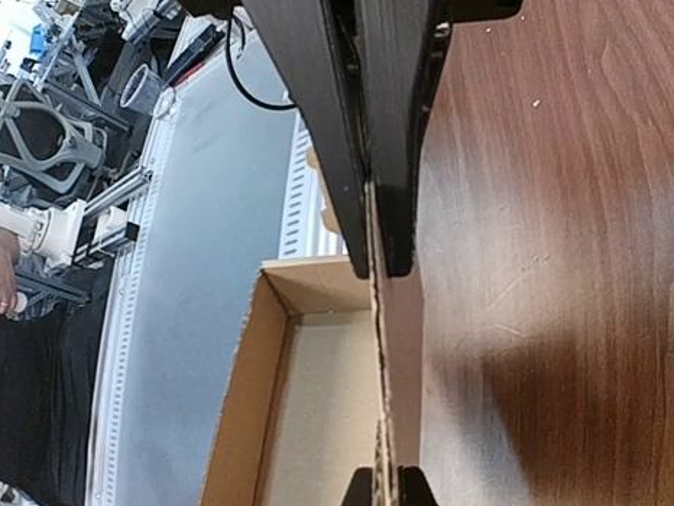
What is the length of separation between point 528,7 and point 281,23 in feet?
1.393

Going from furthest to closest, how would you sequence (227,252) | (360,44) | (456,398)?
(227,252)
(456,398)
(360,44)

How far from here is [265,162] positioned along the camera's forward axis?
60.3 centimetres

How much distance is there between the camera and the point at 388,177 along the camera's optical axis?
0.328 feet

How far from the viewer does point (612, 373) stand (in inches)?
10.92

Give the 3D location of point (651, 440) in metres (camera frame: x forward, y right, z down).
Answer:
(0.246, 0.192, 0.120)

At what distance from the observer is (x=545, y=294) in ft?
1.075

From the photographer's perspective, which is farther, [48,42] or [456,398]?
[48,42]

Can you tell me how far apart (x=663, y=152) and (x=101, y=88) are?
3575 millimetres

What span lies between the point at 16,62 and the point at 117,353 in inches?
124.35

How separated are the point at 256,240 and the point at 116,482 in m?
0.432

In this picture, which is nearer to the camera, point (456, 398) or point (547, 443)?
point (547, 443)

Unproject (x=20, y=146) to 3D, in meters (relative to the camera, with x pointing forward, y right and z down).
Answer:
(2.151, -1.650, -0.521)

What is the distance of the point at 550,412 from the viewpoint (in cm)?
29.7

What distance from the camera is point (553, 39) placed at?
1.270 feet

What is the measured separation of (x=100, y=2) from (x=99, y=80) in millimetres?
625

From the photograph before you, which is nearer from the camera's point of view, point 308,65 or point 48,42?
point 308,65

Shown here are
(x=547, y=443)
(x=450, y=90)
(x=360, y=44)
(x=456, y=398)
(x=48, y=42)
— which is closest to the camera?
(x=360, y=44)

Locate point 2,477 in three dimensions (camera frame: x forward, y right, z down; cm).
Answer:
(75.3, -67.0, 44.8)

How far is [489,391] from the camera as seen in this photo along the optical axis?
0.333m

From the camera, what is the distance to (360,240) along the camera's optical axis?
10.7 centimetres

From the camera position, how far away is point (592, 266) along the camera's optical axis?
1.016 feet

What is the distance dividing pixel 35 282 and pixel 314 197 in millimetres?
817
